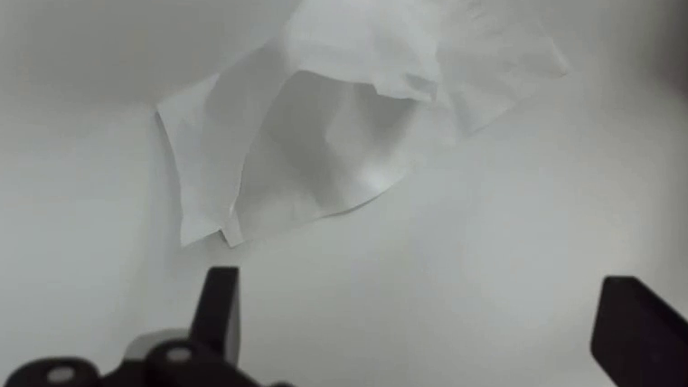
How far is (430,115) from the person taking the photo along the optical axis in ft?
1.187

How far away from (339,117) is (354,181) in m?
0.038

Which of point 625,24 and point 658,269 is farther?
point 658,269

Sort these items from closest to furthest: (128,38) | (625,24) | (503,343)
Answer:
(625,24) < (128,38) < (503,343)

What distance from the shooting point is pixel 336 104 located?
14.31 inches

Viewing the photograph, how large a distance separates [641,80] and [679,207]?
7.5 cm

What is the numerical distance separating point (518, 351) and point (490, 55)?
18.0 centimetres

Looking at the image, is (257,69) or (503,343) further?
(503,343)

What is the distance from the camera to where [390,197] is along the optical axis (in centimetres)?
38.0

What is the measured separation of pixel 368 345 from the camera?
41.8 cm

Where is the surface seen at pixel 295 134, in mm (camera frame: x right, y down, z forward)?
(-28, -33, 372)

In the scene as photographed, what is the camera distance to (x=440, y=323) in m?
0.407

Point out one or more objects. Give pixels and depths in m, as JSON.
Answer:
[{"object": "loose crumpled tissue", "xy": [365, 28], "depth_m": 0.348}]

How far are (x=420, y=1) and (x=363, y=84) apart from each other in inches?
1.99

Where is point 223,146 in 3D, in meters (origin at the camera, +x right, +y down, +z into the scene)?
(-0.069, -0.027, 0.378)

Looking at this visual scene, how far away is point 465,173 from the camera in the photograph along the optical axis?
37.1 cm

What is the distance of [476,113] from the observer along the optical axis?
35.9 centimetres

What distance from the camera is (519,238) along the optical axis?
1.256 feet
